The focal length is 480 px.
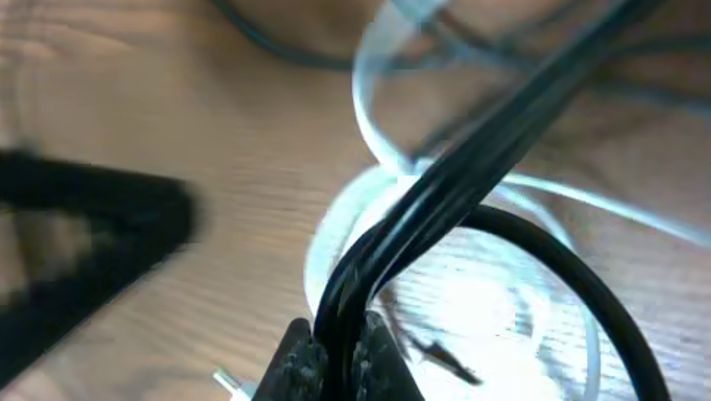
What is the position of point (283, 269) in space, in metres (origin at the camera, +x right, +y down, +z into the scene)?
(-0.035, 0.033, 0.228)

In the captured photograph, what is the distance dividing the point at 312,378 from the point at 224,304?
0.603ft

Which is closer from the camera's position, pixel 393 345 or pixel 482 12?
pixel 393 345

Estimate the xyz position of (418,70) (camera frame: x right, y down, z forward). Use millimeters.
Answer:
(25, -52, 190)

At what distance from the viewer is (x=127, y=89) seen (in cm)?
26.7

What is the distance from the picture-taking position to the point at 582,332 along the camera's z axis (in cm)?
17.3

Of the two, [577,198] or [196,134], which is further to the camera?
[196,134]

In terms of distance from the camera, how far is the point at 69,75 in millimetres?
290

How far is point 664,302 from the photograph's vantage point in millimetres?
161

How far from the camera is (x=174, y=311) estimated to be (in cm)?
26.4

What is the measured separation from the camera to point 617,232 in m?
0.17

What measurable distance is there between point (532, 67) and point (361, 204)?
85 millimetres

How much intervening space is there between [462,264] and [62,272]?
0.452 feet

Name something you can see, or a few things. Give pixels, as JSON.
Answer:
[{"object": "black cables", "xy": [474, 180]}]

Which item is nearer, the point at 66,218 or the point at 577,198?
the point at 66,218

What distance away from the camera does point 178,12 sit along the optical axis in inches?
9.62

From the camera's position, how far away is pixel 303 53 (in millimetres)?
212

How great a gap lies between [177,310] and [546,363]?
190 mm
